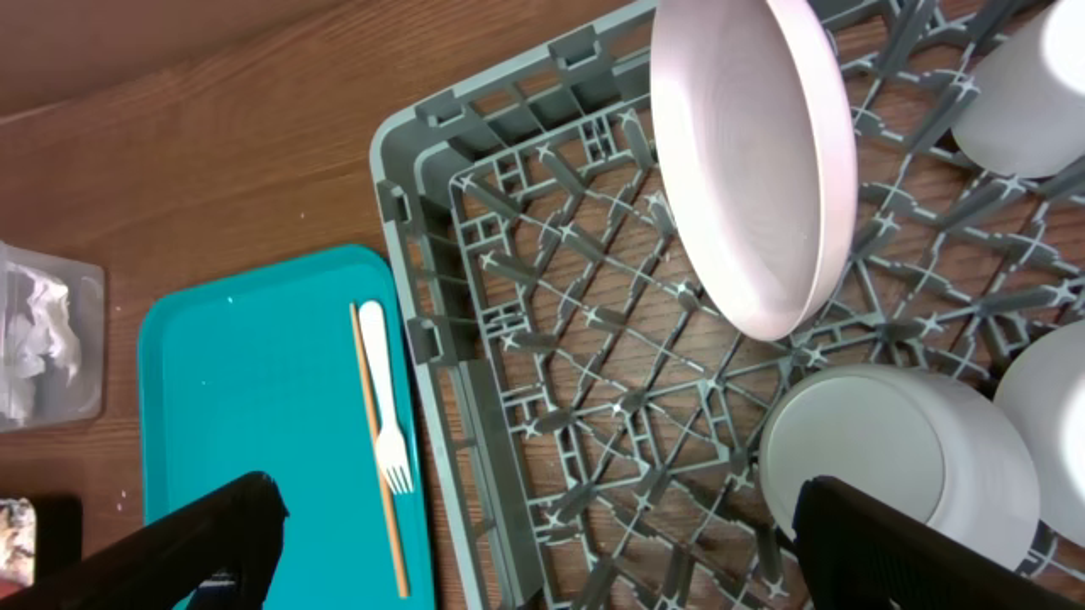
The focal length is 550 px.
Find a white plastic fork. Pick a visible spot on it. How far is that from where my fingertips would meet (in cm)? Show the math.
Where the fingertips would meet: at (536, 504), depth ≈ 9.5 cm
White plastic fork: at (394, 463), depth ≈ 43.6 cm
Ahead = object depth − fingertip depth = 43.6 − 9.5 = 34.1 cm
Right of the fingertips ≈ -11.4 cm
Down from the fingertips ≈ 9.3 cm
Distance = √(ahead² + right² + down²) = √(34.1² + (-11.4)² + 9.3²) = 37.1 cm
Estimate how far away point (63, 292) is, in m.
0.541
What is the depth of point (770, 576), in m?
0.299
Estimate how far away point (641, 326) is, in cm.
38.9
